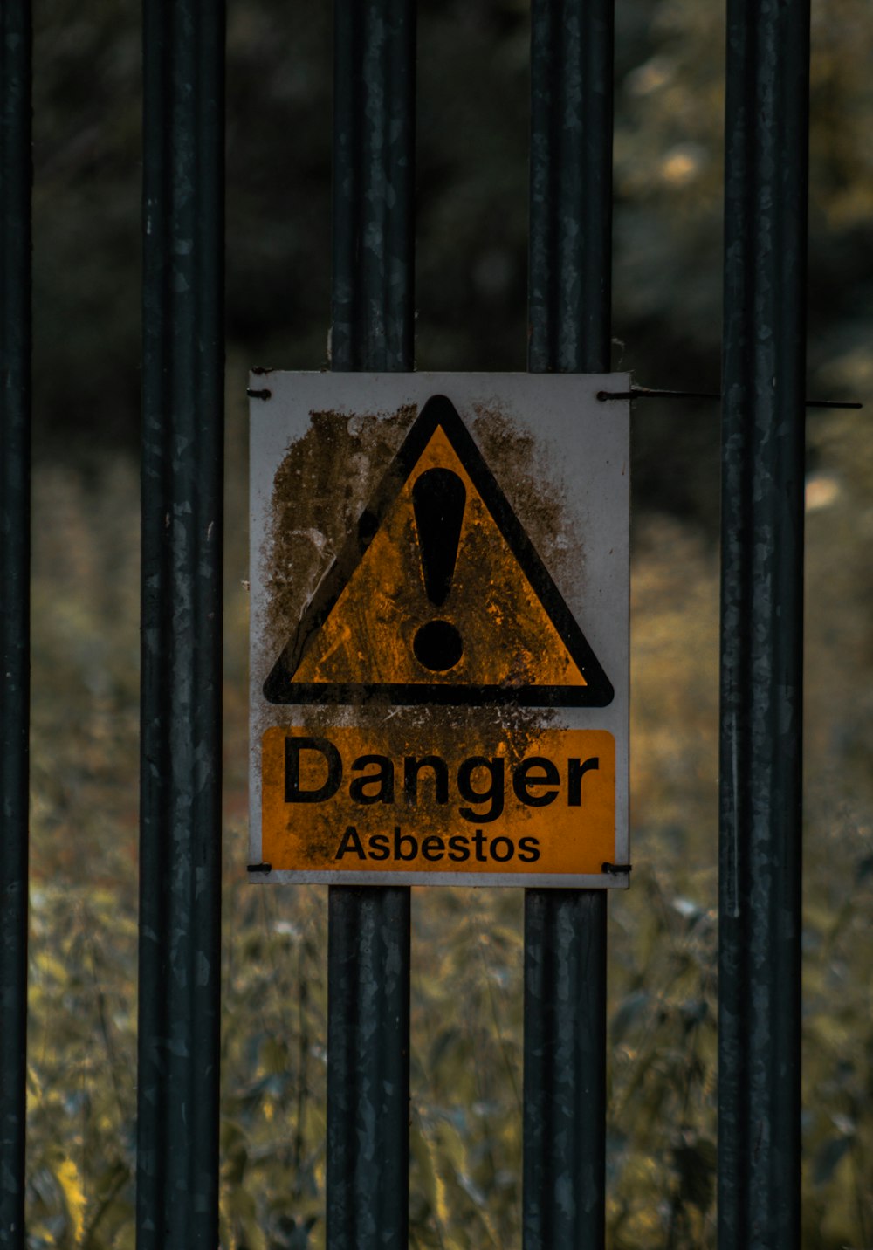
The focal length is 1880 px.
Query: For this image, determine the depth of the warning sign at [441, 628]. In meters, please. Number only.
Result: 1.47
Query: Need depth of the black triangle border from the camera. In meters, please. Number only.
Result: 1.47
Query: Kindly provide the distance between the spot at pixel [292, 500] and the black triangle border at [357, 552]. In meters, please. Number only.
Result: 0.07
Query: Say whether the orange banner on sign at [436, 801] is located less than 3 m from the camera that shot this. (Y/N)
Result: Y
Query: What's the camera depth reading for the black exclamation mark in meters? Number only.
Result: 1.47
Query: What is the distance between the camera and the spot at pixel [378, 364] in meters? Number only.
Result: 1.48
